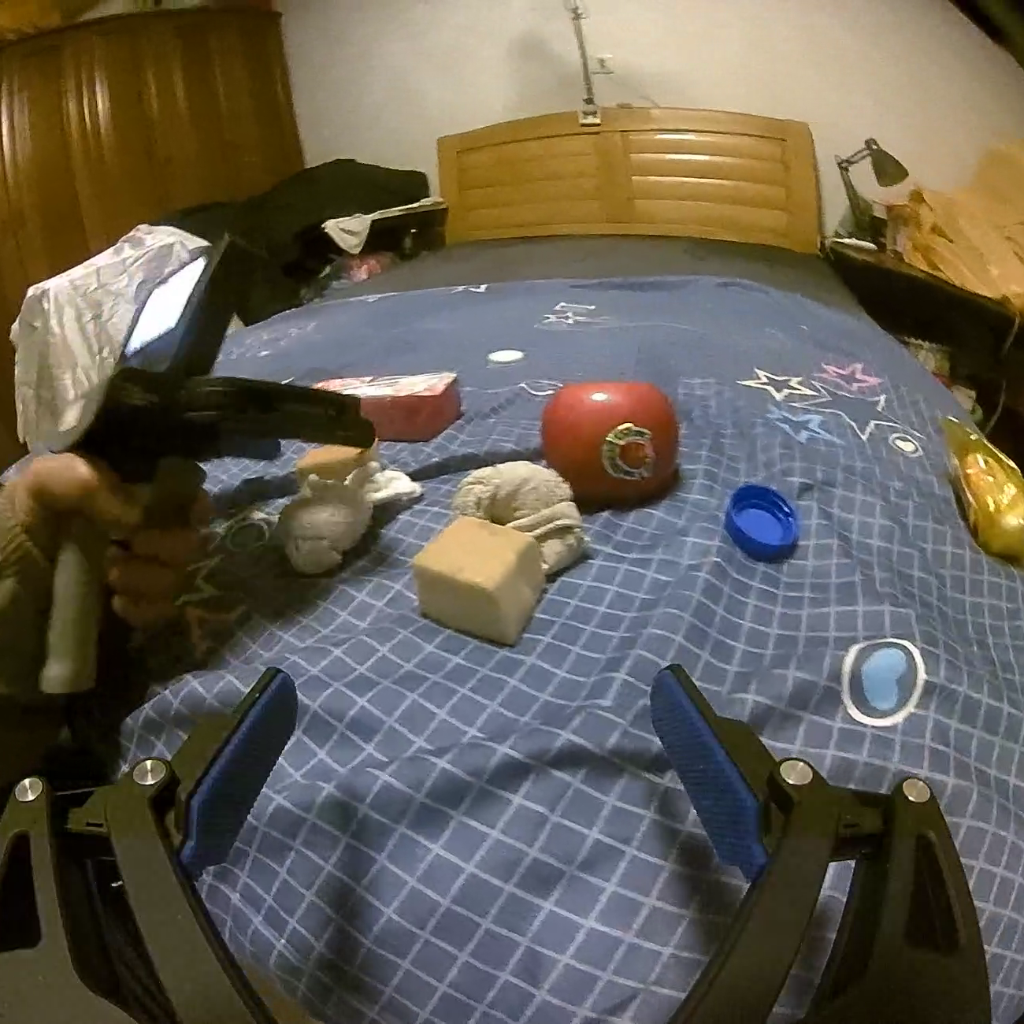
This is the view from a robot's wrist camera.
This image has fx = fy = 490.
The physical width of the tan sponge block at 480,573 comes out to 5.2 cm.
